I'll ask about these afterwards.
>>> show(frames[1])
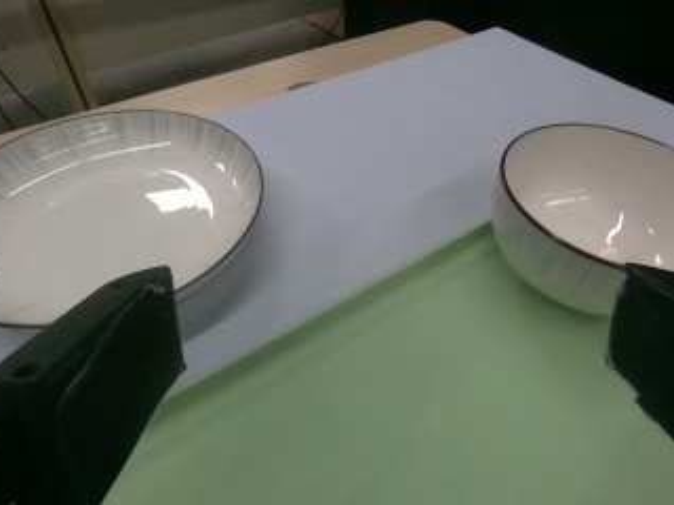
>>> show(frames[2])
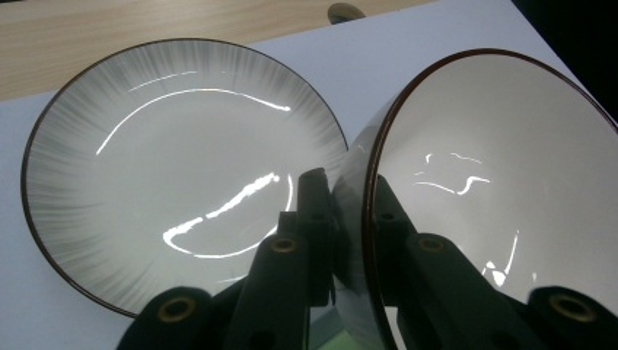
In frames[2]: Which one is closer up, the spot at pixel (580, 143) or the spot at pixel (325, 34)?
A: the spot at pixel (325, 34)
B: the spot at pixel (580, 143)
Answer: B: the spot at pixel (580, 143)
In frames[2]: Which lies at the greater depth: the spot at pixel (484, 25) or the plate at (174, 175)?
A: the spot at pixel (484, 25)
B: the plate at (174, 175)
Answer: A: the spot at pixel (484, 25)
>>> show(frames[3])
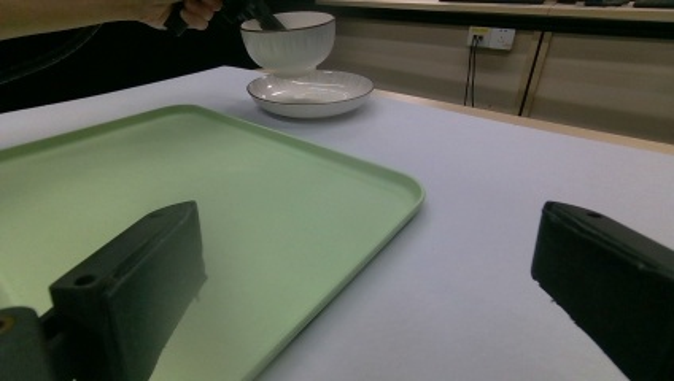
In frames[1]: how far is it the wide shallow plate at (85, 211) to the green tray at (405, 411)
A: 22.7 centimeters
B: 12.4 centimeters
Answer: A: 22.7 centimeters
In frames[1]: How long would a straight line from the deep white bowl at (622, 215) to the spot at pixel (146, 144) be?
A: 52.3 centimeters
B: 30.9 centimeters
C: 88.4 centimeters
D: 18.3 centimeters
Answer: B: 30.9 centimeters
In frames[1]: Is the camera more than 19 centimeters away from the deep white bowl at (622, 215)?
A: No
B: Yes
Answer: B: Yes
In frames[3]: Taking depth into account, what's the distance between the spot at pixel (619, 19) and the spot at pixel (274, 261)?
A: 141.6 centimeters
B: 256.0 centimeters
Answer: A: 141.6 centimeters
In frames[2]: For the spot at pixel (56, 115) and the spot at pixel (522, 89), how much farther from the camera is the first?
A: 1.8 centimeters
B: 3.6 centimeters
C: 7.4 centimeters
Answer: C: 7.4 centimeters
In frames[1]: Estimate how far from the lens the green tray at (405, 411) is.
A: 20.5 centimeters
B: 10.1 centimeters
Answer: A: 20.5 centimeters
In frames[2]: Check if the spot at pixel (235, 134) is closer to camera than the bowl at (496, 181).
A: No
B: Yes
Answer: A: No
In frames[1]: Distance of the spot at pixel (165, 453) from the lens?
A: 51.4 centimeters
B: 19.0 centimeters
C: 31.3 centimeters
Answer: B: 19.0 centimeters
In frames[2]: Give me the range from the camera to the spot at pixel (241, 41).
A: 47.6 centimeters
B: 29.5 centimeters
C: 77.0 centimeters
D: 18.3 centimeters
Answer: B: 29.5 centimeters
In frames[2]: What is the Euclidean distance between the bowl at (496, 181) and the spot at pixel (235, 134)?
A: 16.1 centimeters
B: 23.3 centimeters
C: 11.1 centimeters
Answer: A: 16.1 centimeters
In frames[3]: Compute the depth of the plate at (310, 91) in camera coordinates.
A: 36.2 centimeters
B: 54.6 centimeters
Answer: B: 54.6 centimeters
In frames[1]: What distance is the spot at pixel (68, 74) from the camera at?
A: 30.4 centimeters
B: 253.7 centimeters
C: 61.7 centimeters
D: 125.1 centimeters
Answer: D: 125.1 centimeters
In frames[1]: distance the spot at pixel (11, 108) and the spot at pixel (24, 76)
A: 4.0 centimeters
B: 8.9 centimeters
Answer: B: 8.9 centimeters
